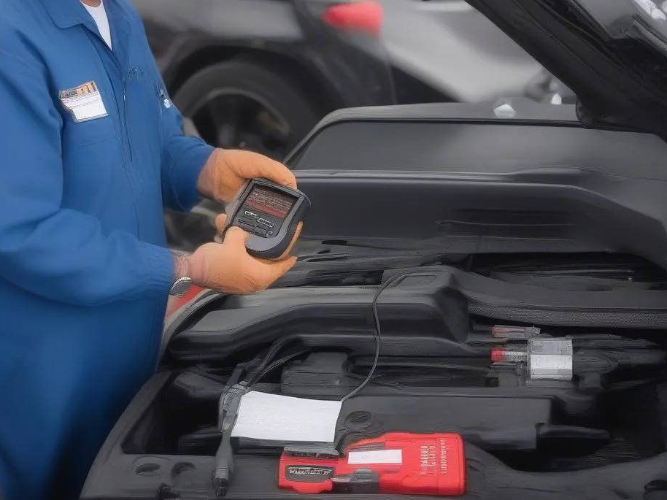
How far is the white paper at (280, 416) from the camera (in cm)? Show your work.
Edges: (237, 413), (336, 425)
Real span ≈ 16.2 cm
Span in pixels = √((336 − 237)² + (425 − 413)²) = 100 px
Focal length ≈ 970 px
Distance = focal length × real span / span in pixels = 970 × 16.2 / 100 = 157.1 cm
